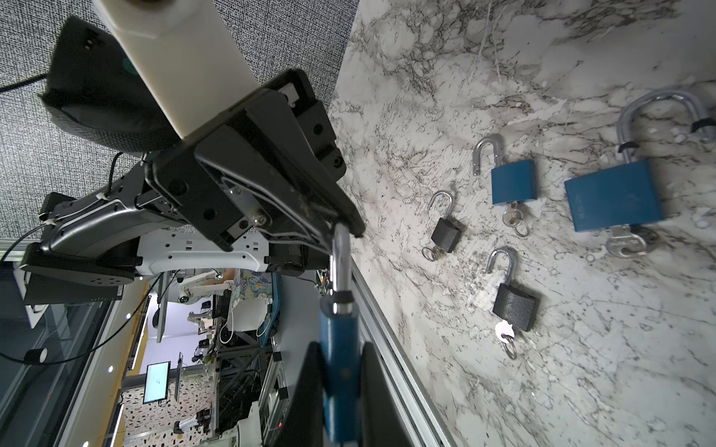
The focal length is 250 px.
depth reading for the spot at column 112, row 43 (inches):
5.9
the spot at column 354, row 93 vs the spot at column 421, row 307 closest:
spot at column 421, row 307
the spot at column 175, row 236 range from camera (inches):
15.7
